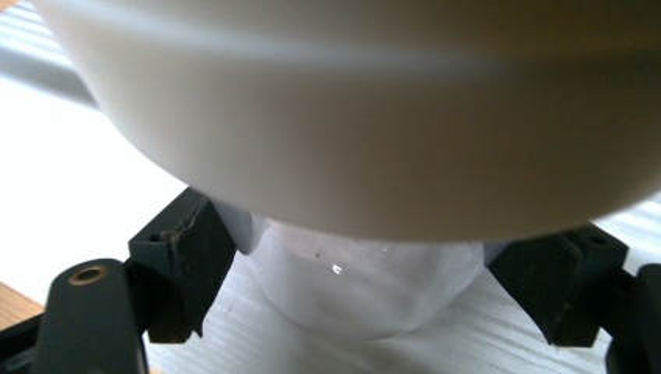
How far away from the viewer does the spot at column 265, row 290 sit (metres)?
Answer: It's about 0.105 m away.
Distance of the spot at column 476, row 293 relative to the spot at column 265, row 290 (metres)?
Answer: About 0.068 m, straight-line.
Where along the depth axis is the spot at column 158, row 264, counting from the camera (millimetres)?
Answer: Depth: 66 mm.
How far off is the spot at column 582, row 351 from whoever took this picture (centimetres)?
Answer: Depth: 9.5 cm.
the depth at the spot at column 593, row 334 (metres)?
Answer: The camera is 0.069 m from the spot at column 593, row 334.
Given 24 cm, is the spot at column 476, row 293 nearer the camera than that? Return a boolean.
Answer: True
